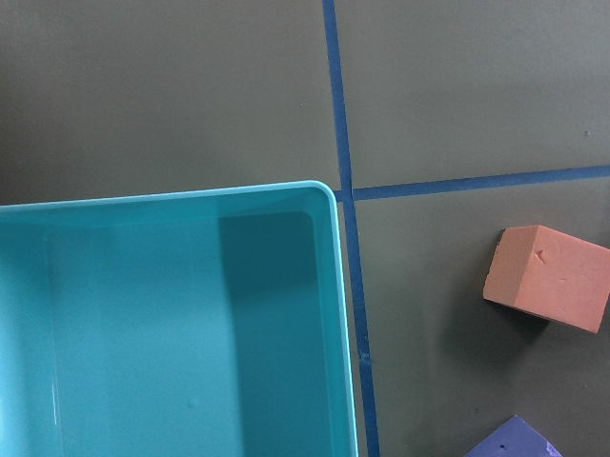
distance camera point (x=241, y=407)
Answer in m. 0.363
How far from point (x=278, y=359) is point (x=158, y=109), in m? 0.231
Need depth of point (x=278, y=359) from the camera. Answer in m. 0.365
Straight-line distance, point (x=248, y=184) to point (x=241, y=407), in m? 0.184
